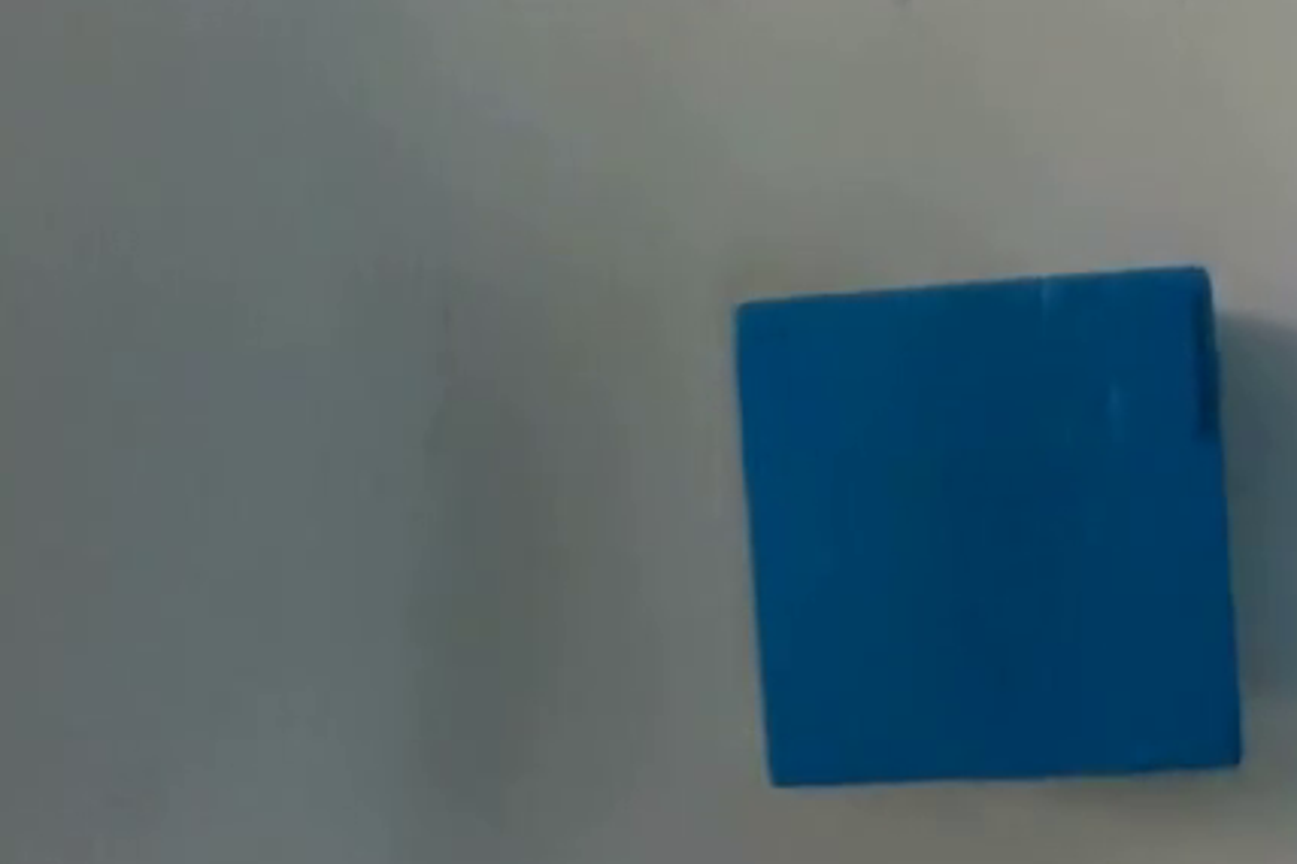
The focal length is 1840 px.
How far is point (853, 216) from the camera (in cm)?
24.3
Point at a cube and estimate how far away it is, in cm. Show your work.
Location: (989, 525)
Edges: (973, 282), (1002, 778)
Size in the image = sqrt((1002 - 973)**2 + (778 - 282)**2) = 497 px
Physical size ~ 5.2 cm
Depth = focal length * physical size / size in the image = 1840 * 5.2 / 497 = 19.3 cm
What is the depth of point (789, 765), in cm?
19.7
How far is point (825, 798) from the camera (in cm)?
24.8
